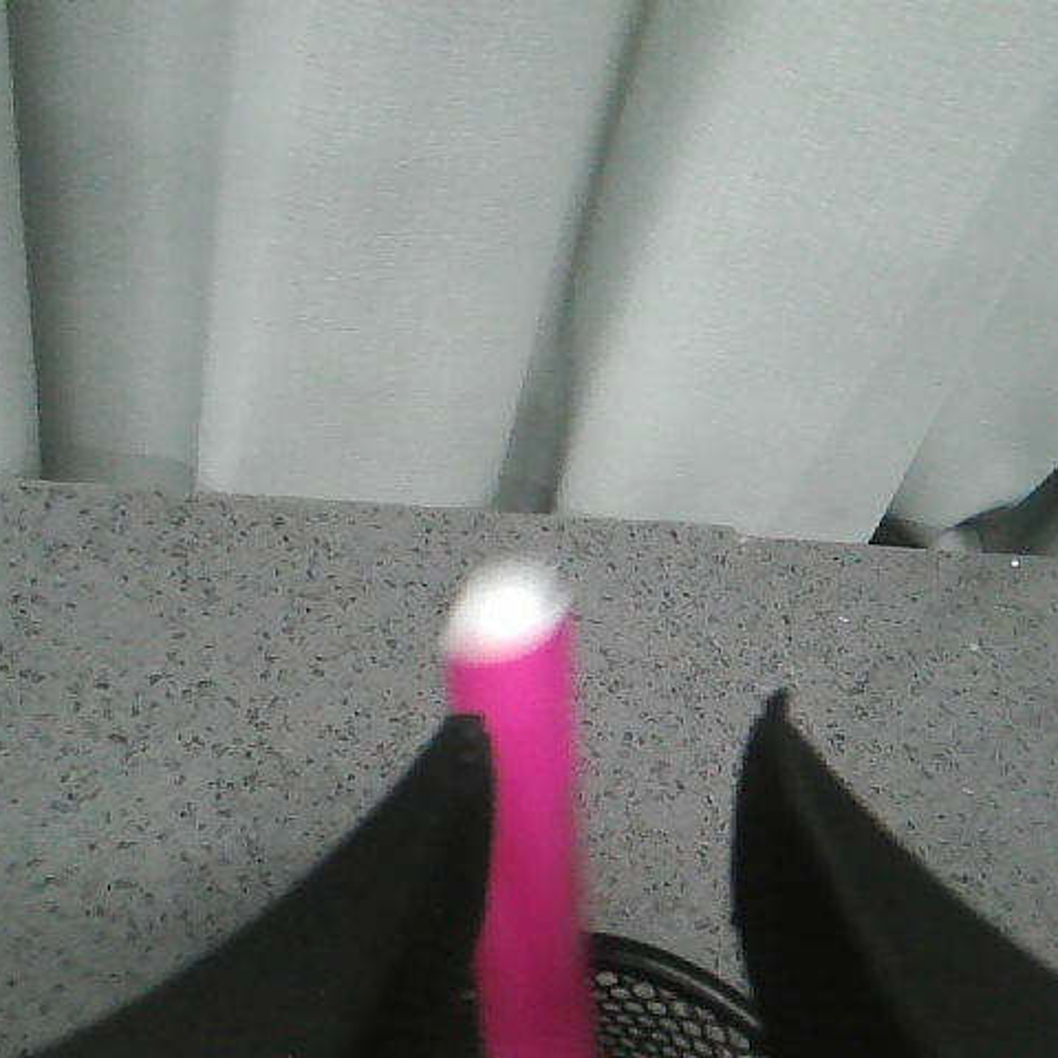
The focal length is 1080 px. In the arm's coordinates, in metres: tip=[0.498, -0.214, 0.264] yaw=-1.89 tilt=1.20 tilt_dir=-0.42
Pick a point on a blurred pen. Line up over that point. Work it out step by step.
Blurred pen: at (519, 838)
Going straight down, the gripper lands: below the image
Error right in the image ≈ -0.014 m
Error up in the image ≈ -0.018 m (measured parallel to the ground, though from here the point appears above the landing spot)
Image right, in the arm's axes = (cos(yaw), sin(yaw)) = (cos(-1.89), sin(-1.89)) = (-0.314, -0.949)
Image up, in the arm's axes = (-sin(yaw), cos(yaw)) = (0.949, -0.314)
Move = error right · image right + error up · image up = -0.014 · (-0.314, -0.949) + (-0.018) · (0.949, -0.314) = (-0.013, 0.019) m
Goal = tip + move = (0.498, -0.214) + (-0.013, 0.019) = (0.485, -0.195) m
Length of the move = √((-0.013)² + 0.019²) = 0.023 m
Lined up before the move (within 0.02 m)? 0.023 ≥ 0.02, so no
